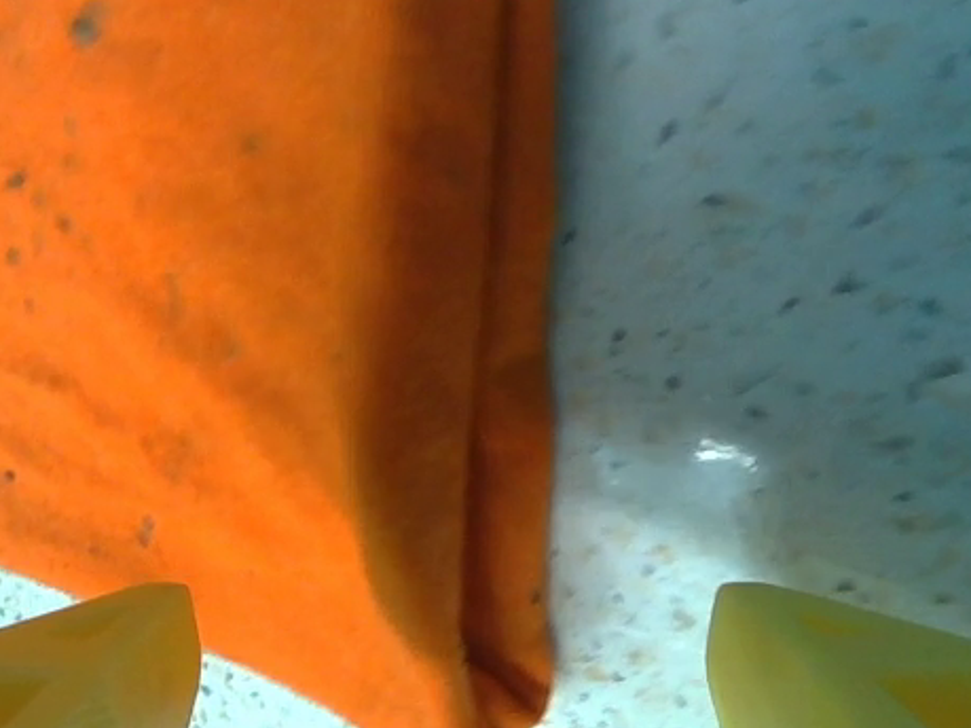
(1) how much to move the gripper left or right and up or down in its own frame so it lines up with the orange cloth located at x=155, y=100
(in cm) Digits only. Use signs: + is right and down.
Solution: (-4.2, -4.8)
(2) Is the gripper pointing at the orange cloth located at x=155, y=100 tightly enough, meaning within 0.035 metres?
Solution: No
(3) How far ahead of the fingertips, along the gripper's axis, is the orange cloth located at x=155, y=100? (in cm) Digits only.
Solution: 5.1
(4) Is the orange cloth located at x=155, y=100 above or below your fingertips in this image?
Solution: Above
